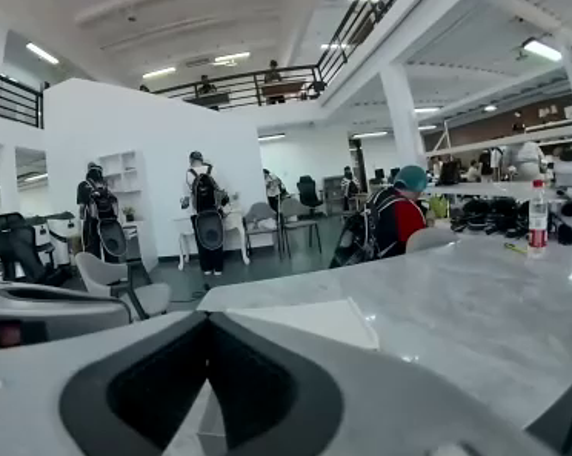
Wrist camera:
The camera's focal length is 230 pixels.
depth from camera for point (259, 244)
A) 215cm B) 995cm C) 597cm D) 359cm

D

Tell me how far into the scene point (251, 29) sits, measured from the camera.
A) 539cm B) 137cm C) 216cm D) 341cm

A

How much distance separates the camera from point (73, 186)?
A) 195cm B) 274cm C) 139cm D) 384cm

B

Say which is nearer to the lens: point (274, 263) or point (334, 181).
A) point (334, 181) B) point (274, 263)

B

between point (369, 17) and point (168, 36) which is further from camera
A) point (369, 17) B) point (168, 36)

B

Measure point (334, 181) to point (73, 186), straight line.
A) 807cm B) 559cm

B

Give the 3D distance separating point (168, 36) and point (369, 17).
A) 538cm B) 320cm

A

